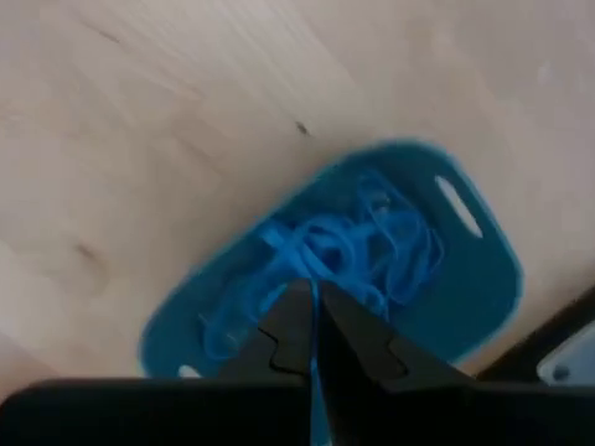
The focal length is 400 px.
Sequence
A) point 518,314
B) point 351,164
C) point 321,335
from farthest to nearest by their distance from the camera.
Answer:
point 518,314
point 351,164
point 321,335

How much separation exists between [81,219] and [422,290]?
0.606 ft

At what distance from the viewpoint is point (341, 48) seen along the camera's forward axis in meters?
0.194

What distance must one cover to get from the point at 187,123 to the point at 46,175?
7.6 centimetres

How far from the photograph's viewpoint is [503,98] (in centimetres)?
20.9

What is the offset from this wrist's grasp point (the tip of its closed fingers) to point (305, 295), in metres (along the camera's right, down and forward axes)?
(-0.004, -0.003, -0.017)

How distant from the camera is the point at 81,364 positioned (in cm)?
22.8

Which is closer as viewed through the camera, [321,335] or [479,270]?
[321,335]

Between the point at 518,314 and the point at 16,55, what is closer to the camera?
the point at 16,55

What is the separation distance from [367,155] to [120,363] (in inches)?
7.26

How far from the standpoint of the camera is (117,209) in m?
0.204

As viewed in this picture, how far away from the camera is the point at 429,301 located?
0.214 meters

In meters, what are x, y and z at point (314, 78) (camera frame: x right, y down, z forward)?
(0.008, -0.070, 0.196)

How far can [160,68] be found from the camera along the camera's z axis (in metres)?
0.187

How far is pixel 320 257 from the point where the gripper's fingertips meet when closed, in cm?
8.9

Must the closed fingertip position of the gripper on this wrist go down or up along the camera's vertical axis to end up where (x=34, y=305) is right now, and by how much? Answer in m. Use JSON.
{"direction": "down", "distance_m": 0.027}

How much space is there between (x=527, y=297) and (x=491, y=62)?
0.139 meters

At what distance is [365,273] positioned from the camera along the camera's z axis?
0.673 feet

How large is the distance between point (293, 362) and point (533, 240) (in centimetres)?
22.1

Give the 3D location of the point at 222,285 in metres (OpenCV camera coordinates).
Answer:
(-0.040, 0.033, 0.213)

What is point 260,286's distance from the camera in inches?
8.08

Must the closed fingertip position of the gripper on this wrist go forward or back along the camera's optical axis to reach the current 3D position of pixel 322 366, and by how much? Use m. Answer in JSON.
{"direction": "back", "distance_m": 0.018}

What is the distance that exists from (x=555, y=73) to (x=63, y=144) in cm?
24.9

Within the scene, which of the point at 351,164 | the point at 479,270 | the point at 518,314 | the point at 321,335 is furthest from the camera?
the point at 518,314

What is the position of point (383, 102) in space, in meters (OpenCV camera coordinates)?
(0.043, -0.060, 0.203)

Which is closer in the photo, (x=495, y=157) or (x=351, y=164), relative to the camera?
(x=351, y=164)

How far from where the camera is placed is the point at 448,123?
210 millimetres
